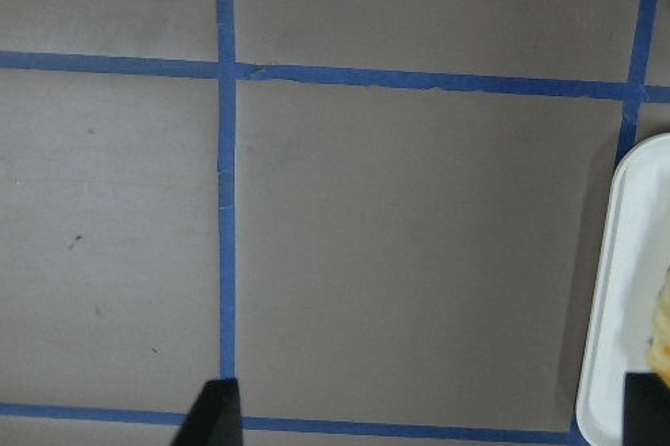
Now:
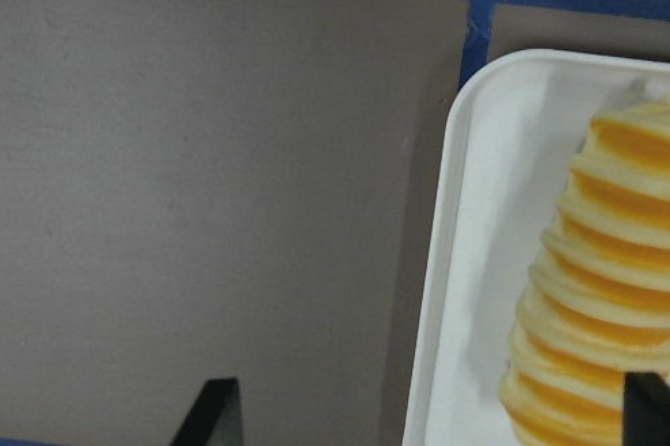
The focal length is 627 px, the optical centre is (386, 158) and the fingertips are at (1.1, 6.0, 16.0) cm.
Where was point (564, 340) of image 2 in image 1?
out of view
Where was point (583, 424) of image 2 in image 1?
out of view
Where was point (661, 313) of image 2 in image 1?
out of view
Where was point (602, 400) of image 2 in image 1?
out of view
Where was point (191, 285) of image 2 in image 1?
[425, 302]
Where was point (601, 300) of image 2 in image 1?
out of view
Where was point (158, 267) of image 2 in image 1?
[400, 292]
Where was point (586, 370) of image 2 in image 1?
out of view
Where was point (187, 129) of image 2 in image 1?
[430, 198]
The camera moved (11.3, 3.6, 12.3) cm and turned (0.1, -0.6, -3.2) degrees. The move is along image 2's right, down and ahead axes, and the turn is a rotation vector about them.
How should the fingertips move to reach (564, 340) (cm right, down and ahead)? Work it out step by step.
Same point in image 1: out of view, so can't triangulate
Depth ≈ 23.9 cm
Right of the camera = (x - centre x) × depth / focal length = (564 - 386) × 23.9 / 627 = 6.8 cm
Down from the camera = (y - centre y) × depth / focal length = (340 - 158) × 23.9 / 627 = 6.9 cm
From the fingertips = (right, down, depth) - fingertips = (6.8, 6.9, 23.9) - (1.1, 6.0, 16.0) = (5.7, 0.9, 7.9) cm
Between the fingers? no
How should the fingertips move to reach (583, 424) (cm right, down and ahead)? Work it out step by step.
Same point in image 1: out of view, so can't triangulate
Depth ≈ 24.6 cm
Right of the camera = (x - centre x) × depth / focal length = (583 - 386) × 24.6 / 627 = 7.7 cm
Down from the camera = (y - centre y) × depth / focal length = (424 - 158) × 24.6 / 627 = 10.4 cm
From the fingertips = (right, down, depth) - fingertips = (7.7, 10.4, 24.6) - (1.1, 6.0, 16.0) = (6.6, 4.4, 8.6) cm
Between the fingers? no
